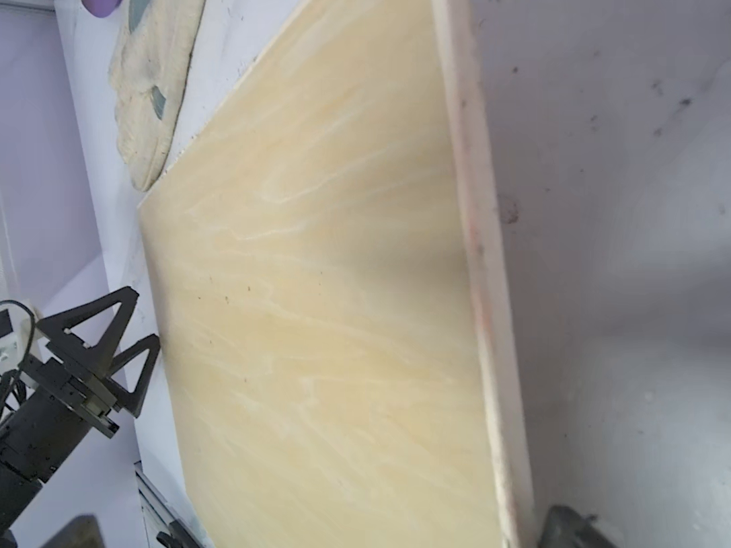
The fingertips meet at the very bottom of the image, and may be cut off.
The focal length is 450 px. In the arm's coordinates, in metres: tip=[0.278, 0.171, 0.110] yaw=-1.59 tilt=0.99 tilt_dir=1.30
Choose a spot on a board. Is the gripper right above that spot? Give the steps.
Board: pixel (319, 216)
Spot straight below the gripper: (556, 405)
Error right in the picture ≈ -0.068 m
Error up in the picture ≈ 0.052 m
Picture right, in the arm's axes = (cos(yaw), sin(yaw)) = (cos(-1.59), sin(-1.59)) = (-0.019, -1.000)
Picture up, in the arm's axes = (-sin(yaw), cos(yaw)) = (1.000, -0.019)
Move = error right * picture right + error up * picture up = -0.068 * (-0.019, -1.000) + 0.052 * (1.000, -0.019) = (0.053, 0.067) m
New position = tip + move = (0.278, 0.171) + (0.053, 0.067) = (0.331, 0.238) m
Length of the move = sqrt(0.053^2 + 0.067^2) = 0.085 m
Lined up (within 0.02 m)? 0.085 >= 0.02, so no
